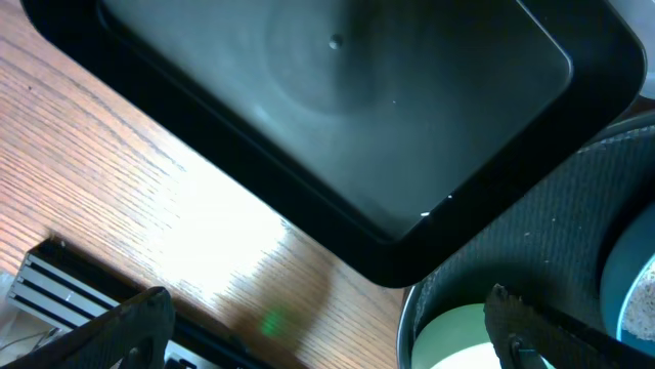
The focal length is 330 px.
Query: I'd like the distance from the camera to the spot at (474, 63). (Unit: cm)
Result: About 20 centimetres.
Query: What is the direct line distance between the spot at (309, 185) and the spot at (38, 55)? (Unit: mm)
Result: About 194 millimetres.
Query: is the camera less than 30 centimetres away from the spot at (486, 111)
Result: Yes.
